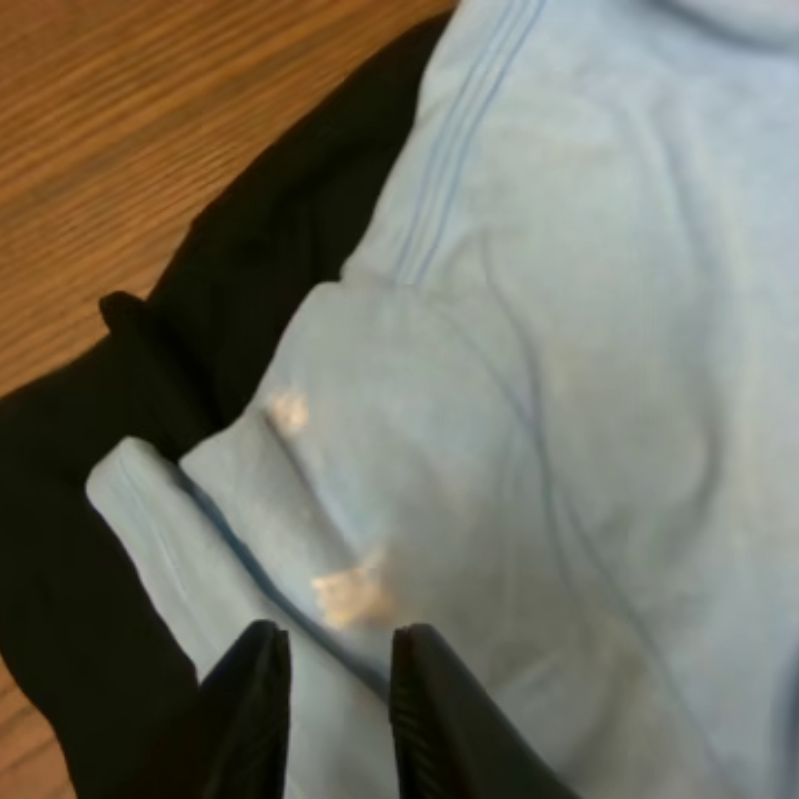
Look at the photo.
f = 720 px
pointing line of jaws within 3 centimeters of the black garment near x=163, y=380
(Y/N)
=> N.
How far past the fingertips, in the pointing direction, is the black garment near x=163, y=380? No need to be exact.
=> 10 centimeters.
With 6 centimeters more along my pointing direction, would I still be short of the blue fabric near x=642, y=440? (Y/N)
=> Y.
